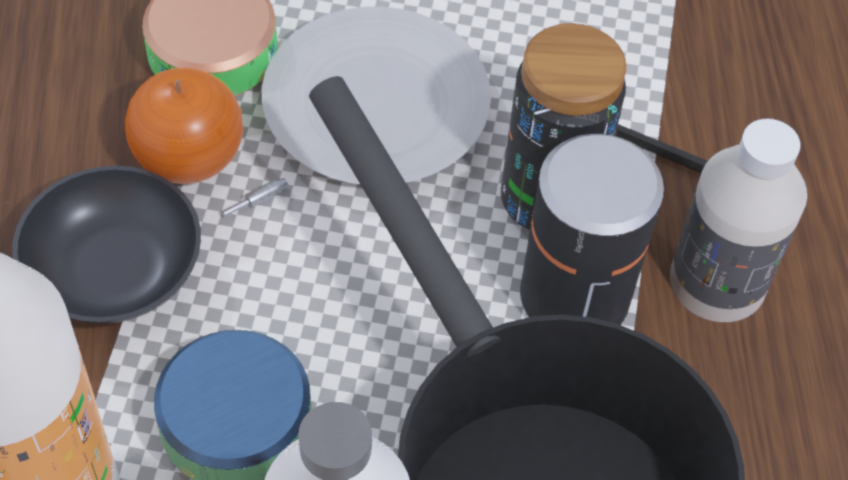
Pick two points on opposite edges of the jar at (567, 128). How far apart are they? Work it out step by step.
True size: about 6.0 cm
Endpoints: (510, 120), (615, 135)
Size in the image = sqrt((615 - 510)^2 + (135 - 120)^2) = 106 px
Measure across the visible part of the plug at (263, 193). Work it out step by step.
True size: about 4.3 cm
Endpoints: (223, 213), (286, 182)
Size in the image = sqrt((286 - 223)^2 + (213 - 182)^2) = 70 px
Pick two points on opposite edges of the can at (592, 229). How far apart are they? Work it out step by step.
True size: about 6.3 cm
Endpoints: (532, 219), (649, 239)
Size in the image = sqrt((649 - 532)^2 + (239 - 219)^2) = 119 px
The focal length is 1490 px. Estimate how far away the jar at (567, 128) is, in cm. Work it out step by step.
Depth = focal length * true size / size in the image = 1490 * 6.0 / 106 = 84.3 cm
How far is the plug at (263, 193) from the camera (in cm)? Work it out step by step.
Depth = focal length * true size / size in the image = 1490 * 4.3 / 70 = 91.5 cm
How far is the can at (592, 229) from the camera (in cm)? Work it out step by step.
Depth = focal length * true size / size in the image = 1490 * 6.3 / 119 = 78.9 cm
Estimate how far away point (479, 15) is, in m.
1.010
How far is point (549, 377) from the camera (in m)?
0.819
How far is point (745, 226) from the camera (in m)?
0.804
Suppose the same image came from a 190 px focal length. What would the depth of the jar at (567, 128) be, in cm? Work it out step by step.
Depth = focal length * true size / size in the image = 190 * 6.0 / 106 = 10.8 cm
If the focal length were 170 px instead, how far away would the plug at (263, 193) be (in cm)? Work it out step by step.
Depth = focal length * true size / size in the image = 170 * 4.3 / 70 = 10.4 cm
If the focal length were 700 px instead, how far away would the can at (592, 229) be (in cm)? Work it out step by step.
Depth = focal length * true size / size in the image = 700 * 6.3 / 119 = 37.1 cm
